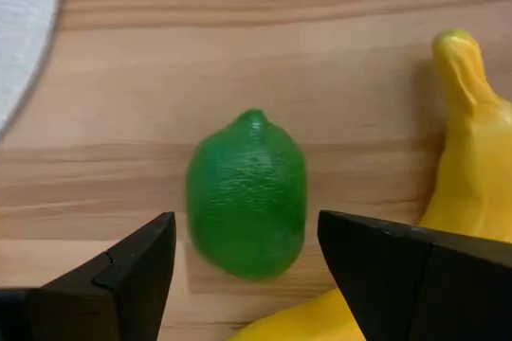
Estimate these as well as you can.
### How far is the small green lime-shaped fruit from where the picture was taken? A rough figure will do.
Approximately 11 centimeters

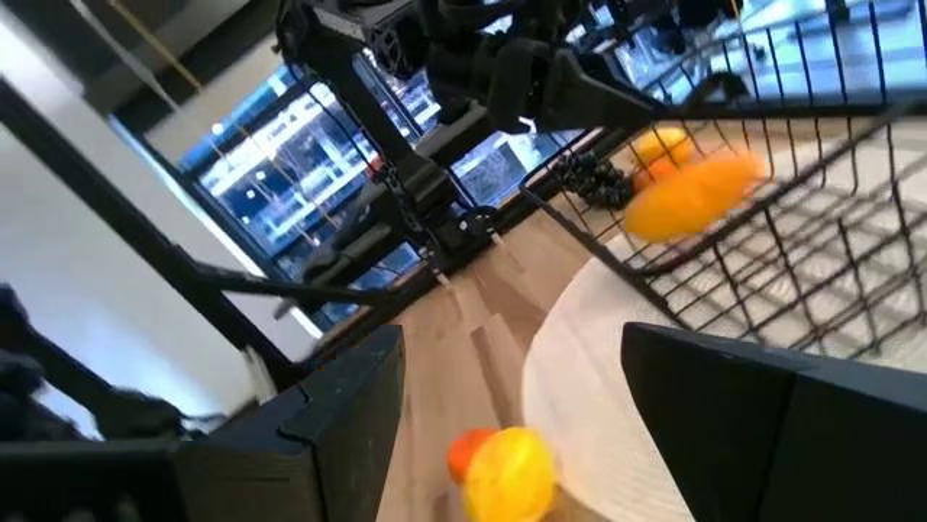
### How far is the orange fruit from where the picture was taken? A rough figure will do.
Approximately 38 centimeters

